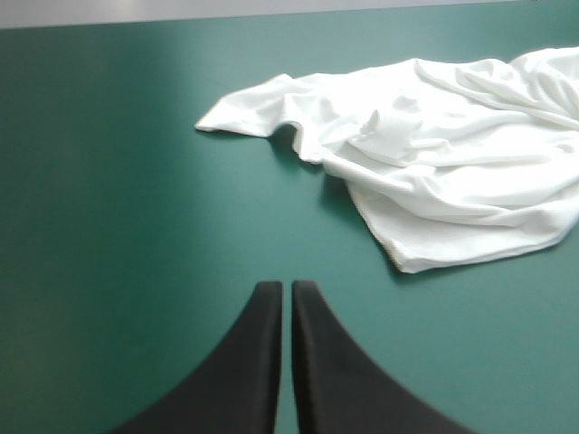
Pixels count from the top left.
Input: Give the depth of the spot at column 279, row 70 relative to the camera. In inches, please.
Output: 22.6
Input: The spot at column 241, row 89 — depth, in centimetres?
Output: 53.4
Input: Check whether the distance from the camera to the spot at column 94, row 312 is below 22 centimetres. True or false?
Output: false
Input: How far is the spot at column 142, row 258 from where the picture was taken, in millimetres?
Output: 338
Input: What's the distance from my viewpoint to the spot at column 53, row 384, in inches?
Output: 10.4
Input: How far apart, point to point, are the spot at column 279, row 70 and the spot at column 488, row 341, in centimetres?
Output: 40.3
